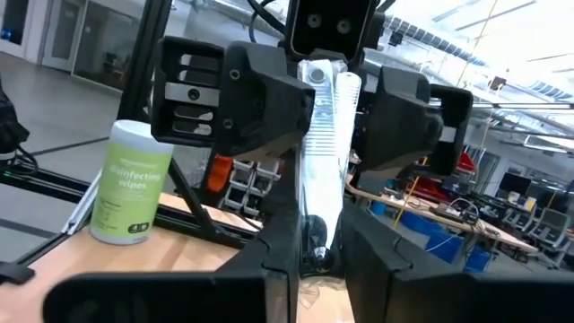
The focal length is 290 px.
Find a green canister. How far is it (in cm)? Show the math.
Position in the image: (134, 170)
Opposite edges: (118, 243), (145, 124)
Apparent size = sqrt((145 - 118)^2 + (243 - 124)^2) = 122 px
Actual size: about 21.8 cm
Depth = focal length * actual size / apparent size = 290 * 21.8 / 122 = 51.8 cm
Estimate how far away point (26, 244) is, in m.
0.461
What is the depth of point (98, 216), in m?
0.511
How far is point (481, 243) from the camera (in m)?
3.093
